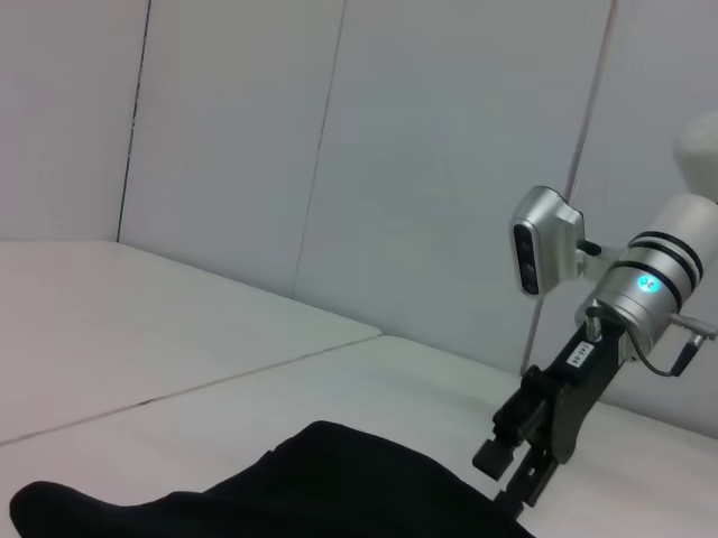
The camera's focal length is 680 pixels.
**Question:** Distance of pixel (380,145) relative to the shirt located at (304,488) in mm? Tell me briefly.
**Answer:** I'd say 592 mm.

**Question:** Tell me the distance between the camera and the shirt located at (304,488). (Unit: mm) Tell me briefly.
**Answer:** Roughly 486 mm from the viewpoint.

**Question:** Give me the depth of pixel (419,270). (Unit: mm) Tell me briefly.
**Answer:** Its depth is about 958 mm.

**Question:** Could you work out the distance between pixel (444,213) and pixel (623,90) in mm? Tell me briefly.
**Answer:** That's roughly 263 mm.

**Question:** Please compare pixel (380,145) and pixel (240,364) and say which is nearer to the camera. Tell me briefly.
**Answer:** Pixel (240,364), by the look of it.

